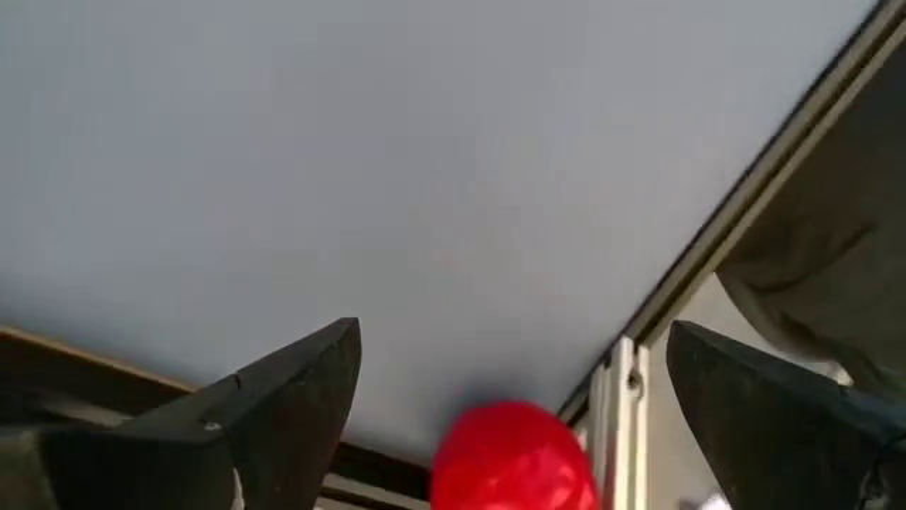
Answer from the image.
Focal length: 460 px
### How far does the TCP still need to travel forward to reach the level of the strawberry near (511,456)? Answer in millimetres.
46 mm

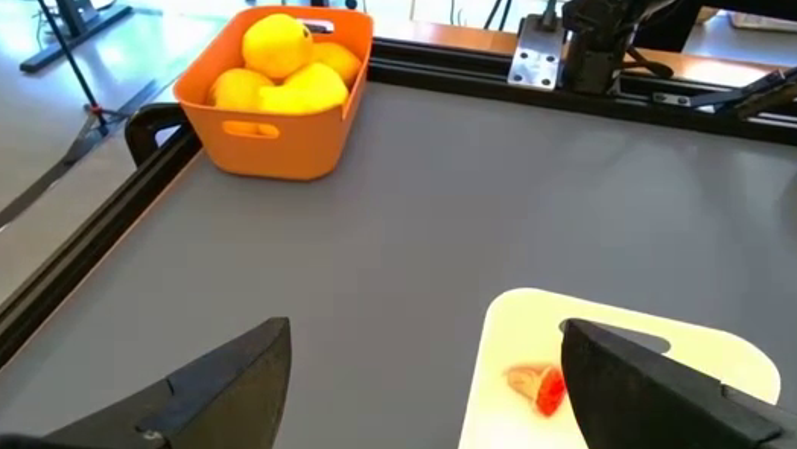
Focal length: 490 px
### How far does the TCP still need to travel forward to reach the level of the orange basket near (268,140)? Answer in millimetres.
325 mm

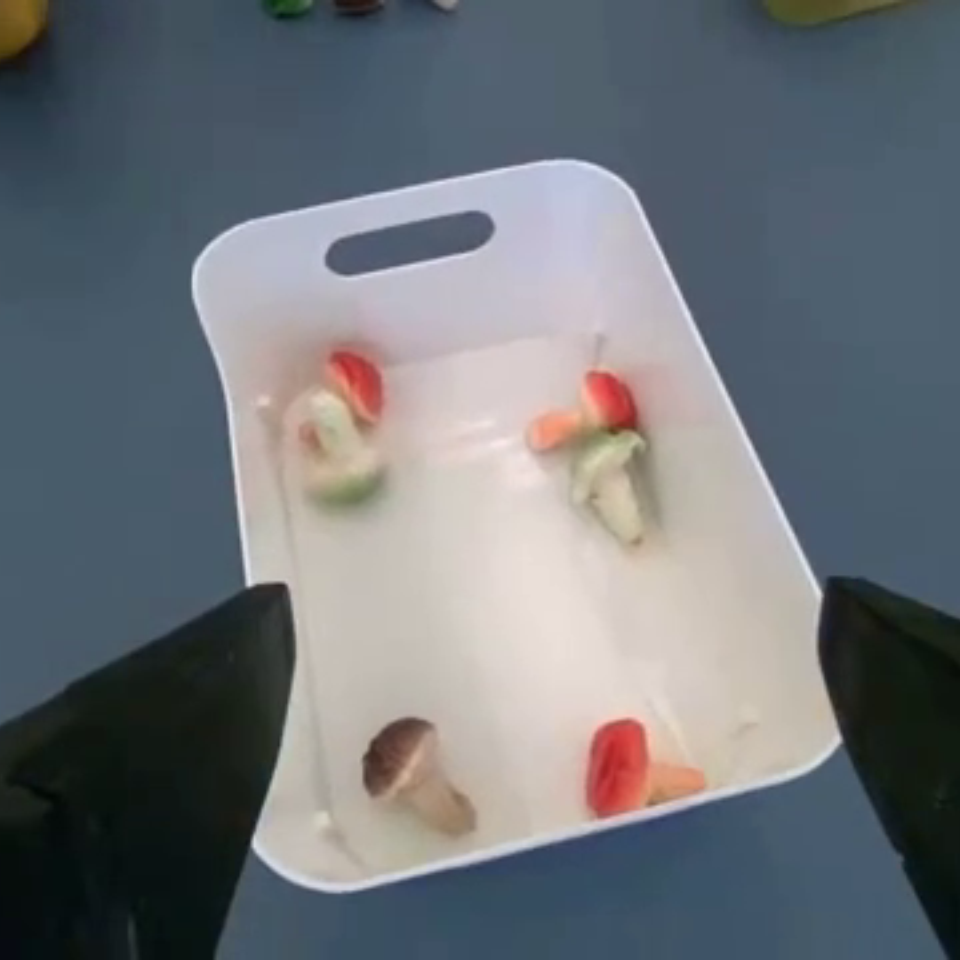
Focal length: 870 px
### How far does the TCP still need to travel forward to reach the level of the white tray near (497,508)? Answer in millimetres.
184 mm

